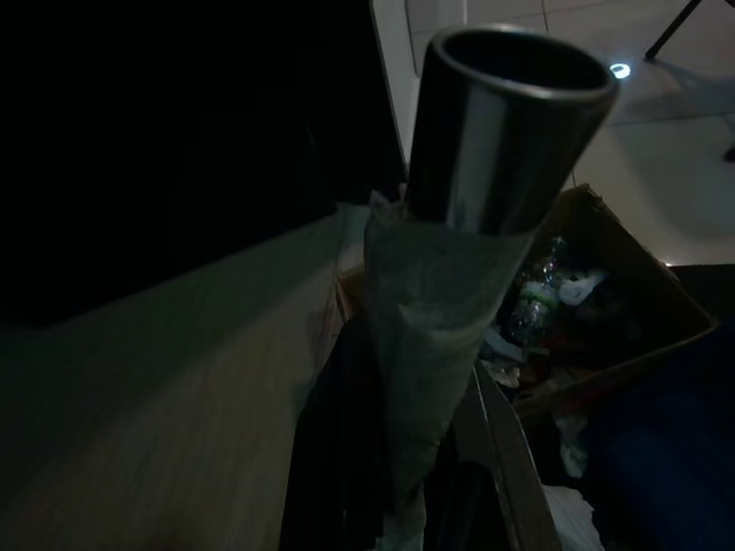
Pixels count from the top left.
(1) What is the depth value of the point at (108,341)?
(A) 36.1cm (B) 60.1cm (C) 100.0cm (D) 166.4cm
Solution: (C) 100.0cm
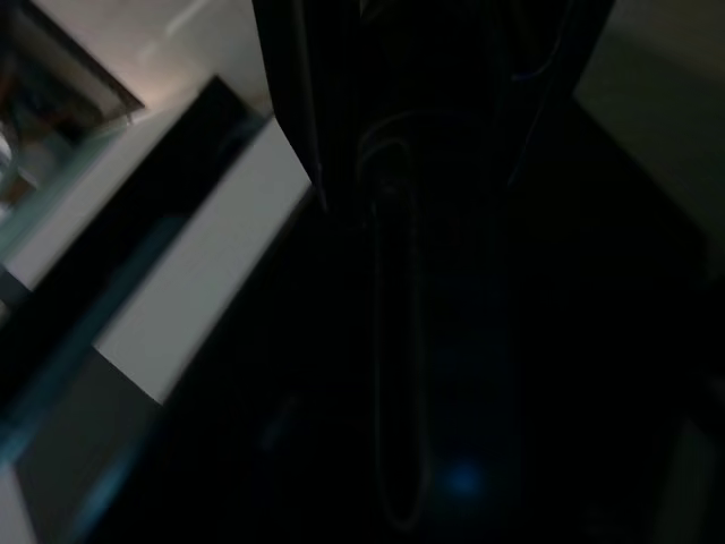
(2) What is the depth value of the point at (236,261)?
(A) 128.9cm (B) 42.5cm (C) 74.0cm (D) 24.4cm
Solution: (C) 74.0cm
